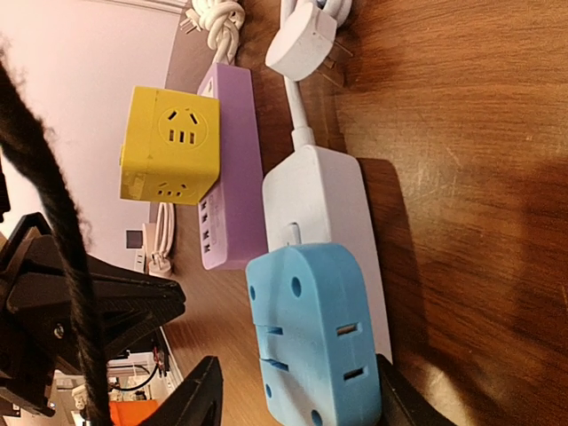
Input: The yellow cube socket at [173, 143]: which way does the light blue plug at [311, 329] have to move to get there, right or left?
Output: Left.
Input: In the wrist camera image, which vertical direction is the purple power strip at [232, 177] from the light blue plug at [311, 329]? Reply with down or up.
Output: Up.
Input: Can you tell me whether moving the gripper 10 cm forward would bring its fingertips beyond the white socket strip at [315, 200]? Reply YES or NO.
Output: YES.
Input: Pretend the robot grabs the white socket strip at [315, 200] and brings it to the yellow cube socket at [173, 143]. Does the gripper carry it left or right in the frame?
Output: Left.
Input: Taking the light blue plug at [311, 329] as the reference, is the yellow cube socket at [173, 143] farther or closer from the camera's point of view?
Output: Farther.
